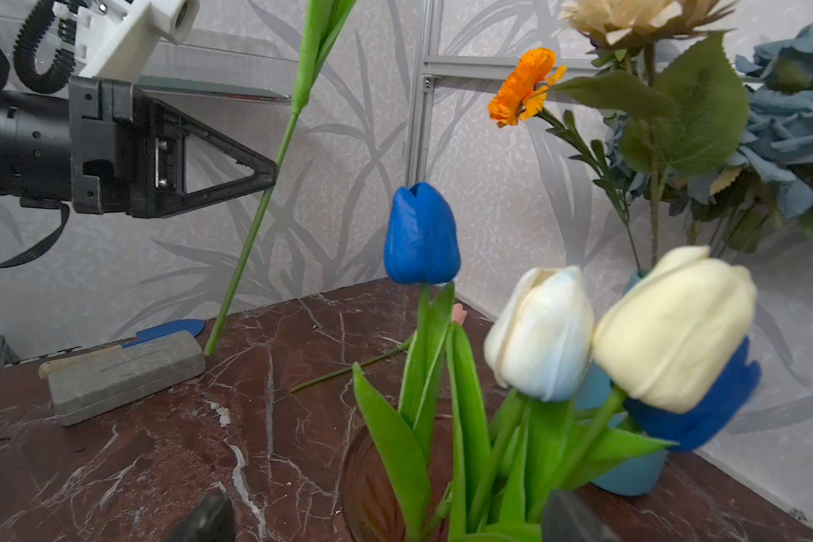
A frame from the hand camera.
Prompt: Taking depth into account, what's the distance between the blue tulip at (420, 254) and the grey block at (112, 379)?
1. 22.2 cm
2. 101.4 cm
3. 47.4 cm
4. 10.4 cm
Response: 3

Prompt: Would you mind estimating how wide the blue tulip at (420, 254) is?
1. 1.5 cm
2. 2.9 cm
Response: 2

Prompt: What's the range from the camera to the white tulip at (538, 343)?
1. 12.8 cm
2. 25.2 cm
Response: 1

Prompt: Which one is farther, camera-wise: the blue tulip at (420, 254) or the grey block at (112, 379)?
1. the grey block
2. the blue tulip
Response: 1

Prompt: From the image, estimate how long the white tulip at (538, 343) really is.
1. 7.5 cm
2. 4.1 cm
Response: 2

